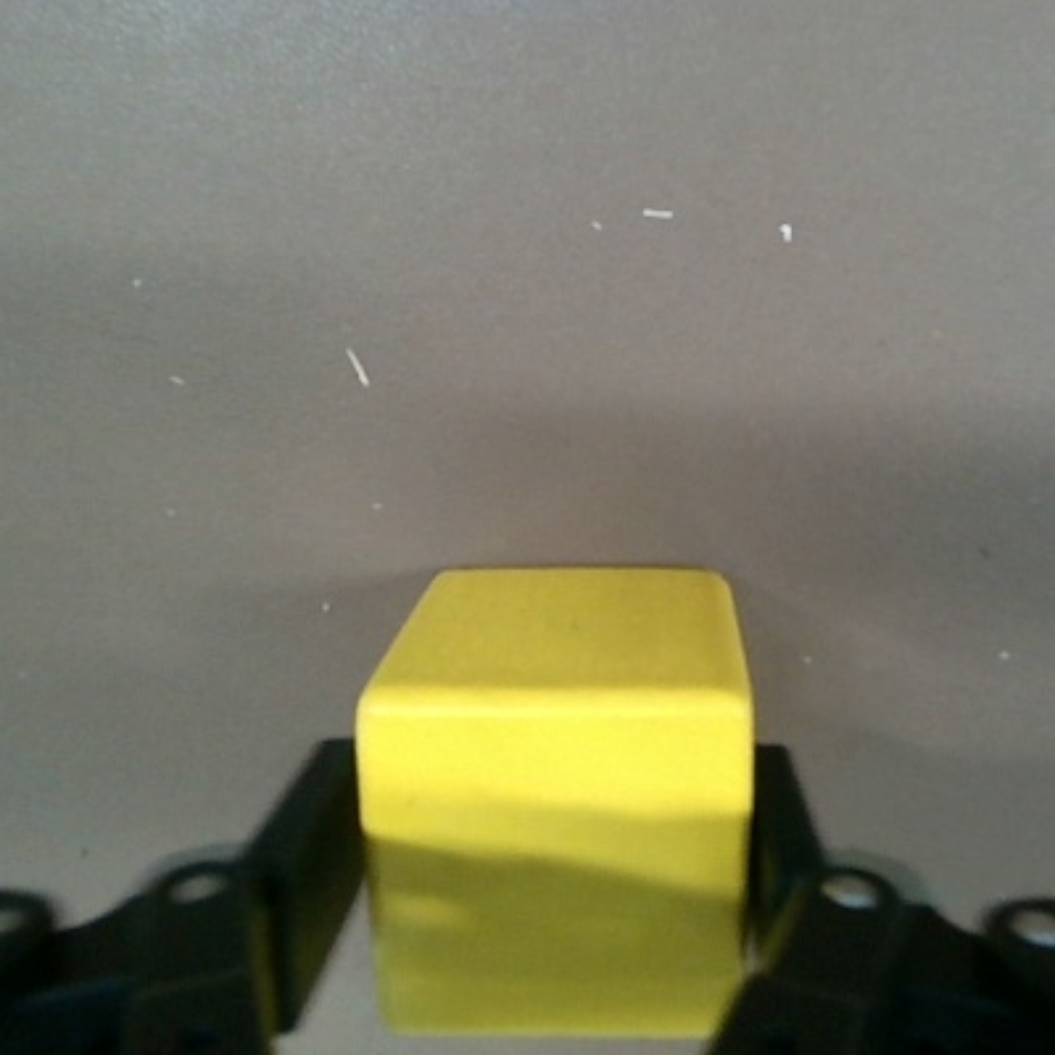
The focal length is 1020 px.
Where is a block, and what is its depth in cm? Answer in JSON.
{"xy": [555, 713], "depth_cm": 12.7}
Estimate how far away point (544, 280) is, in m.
0.164
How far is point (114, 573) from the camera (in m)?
0.176
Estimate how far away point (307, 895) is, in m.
0.131
